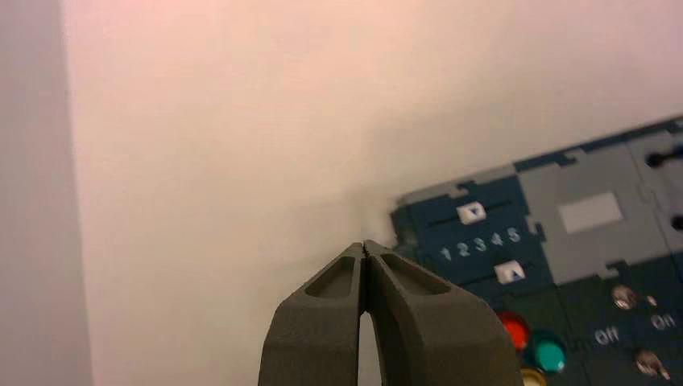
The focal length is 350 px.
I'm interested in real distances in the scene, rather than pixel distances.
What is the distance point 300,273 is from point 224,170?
0.488ft

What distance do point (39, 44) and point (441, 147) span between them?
0.524 metres

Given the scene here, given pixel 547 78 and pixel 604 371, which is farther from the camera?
pixel 547 78

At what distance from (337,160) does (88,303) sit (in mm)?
334

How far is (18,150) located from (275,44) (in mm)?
346

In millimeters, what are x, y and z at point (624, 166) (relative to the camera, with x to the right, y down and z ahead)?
(244, -24, 296)

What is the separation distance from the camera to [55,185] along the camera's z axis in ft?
1.378

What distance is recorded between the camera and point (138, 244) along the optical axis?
40.5cm

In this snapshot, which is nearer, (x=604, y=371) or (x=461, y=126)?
(x=604, y=371)

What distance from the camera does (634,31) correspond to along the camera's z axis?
0.394m

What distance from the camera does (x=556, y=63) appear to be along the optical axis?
39.6cm

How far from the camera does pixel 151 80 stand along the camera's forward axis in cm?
42.7

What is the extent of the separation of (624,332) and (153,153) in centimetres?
50.3

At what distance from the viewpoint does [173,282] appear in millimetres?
398

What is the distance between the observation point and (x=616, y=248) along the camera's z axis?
29.0 centimetres

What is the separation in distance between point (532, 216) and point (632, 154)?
10.2 cm

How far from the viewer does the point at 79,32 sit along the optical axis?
1.451ft

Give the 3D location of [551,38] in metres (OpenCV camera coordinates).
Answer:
(0.244, -0.180, 0.399)

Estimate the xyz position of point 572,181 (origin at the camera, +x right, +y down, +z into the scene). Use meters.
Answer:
(0.200, -0.011, 0.298)

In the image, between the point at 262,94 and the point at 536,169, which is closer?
the point at 536,169

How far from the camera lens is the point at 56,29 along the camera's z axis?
444 mm
